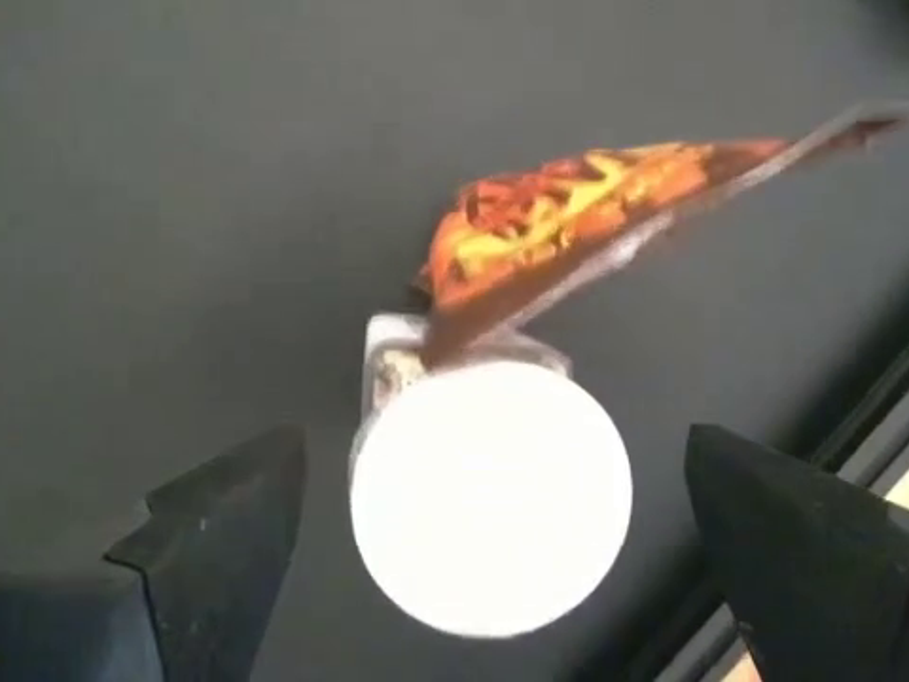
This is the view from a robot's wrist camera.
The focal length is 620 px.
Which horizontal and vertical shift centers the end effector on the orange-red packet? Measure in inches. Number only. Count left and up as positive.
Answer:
-0.1, 1.3
